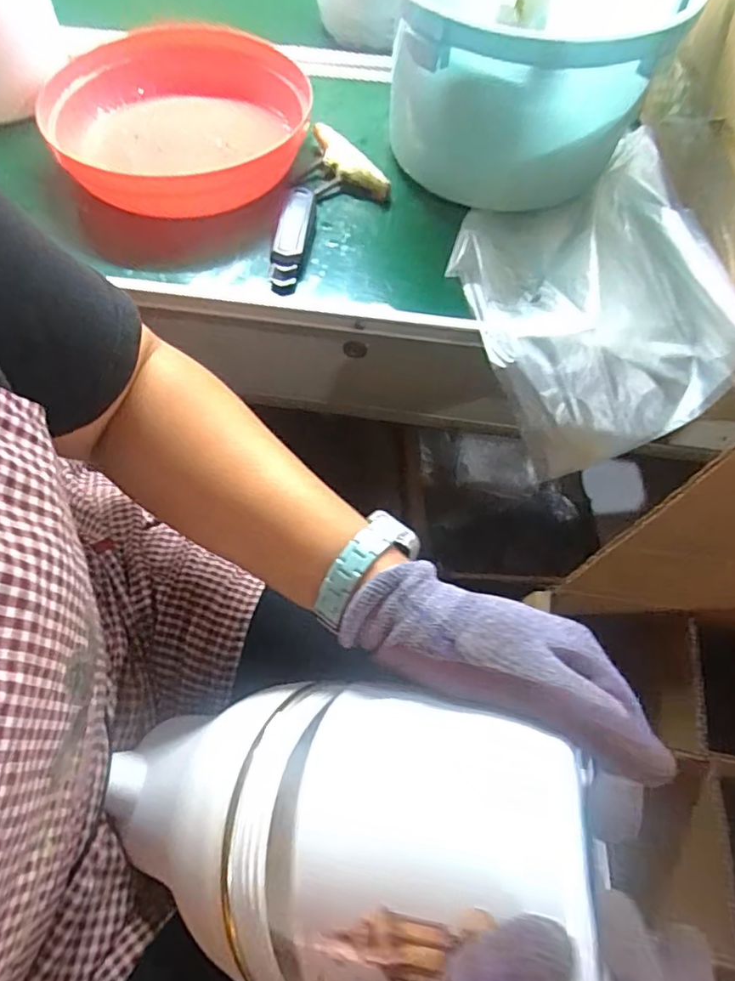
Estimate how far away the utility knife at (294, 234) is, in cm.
42.8
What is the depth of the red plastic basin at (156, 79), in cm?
47.2
